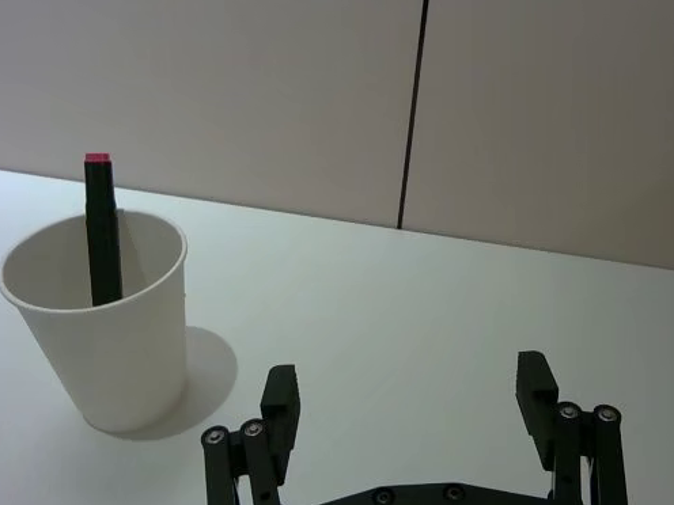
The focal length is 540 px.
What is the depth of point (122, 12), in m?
0.441
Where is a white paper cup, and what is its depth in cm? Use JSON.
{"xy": [116, 353], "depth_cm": 27.4}
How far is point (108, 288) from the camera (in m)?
0.307
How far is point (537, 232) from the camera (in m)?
0.506
